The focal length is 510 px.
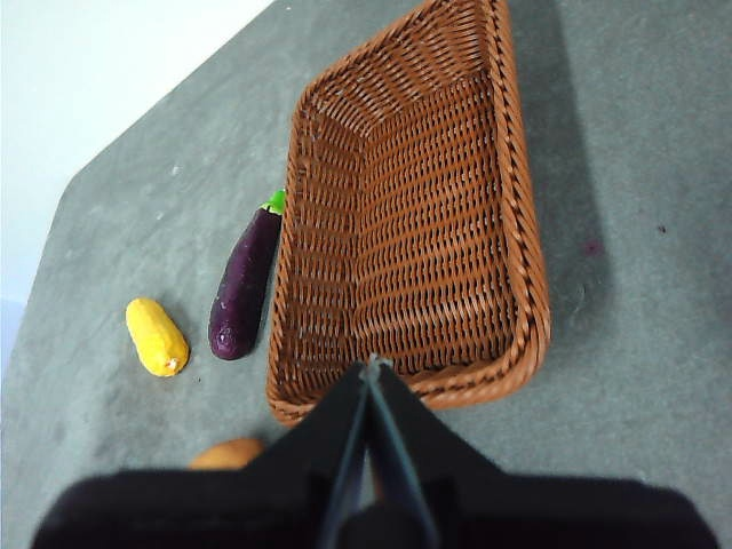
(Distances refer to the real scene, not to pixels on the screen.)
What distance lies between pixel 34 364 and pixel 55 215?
1.087 feet

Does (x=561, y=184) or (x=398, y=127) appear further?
(x=398, y=127)

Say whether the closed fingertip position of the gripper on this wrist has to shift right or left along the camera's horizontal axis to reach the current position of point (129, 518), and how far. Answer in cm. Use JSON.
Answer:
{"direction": "left", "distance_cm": 2.4}

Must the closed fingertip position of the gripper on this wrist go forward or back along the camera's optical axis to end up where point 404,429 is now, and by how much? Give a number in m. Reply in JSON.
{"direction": "back", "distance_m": 0.042}

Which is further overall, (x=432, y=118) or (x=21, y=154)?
(x=21, y=154)

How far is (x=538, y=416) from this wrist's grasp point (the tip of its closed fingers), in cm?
18.4

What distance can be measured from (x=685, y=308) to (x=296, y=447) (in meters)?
0.243

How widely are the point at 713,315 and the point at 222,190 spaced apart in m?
0.495

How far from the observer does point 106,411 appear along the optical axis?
1.874 feet

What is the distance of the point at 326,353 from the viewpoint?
354 millimetres

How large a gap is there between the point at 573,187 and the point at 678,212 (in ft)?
0.204

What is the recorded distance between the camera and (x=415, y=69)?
40.5 cm

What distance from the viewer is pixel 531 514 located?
5.3cm

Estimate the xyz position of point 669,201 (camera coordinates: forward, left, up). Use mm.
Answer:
(283, -161, 39)

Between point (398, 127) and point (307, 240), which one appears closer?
point (307, 240)

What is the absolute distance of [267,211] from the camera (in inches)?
19.46

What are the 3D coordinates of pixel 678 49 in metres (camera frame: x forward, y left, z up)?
(0.312, -0.183, 0.135)

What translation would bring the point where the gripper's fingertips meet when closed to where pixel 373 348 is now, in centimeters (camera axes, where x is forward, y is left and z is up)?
(21.8, 0.1, -2.6)

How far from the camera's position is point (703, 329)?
25.1 cm

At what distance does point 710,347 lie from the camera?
0.811 feet

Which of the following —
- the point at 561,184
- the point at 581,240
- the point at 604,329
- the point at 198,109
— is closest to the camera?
the point at 604,329

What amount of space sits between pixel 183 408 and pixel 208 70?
0.503m

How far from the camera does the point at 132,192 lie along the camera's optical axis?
758 mm

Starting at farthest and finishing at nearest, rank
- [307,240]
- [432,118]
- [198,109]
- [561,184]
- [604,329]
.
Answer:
[198,109] → [432,118] → [307,240] → [561,184] → [604,329]

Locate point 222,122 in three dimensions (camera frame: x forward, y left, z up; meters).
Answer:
(0.658, 0.194, 0.191)

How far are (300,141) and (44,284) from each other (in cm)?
66.8

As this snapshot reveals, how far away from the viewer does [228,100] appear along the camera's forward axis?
671 millimetres
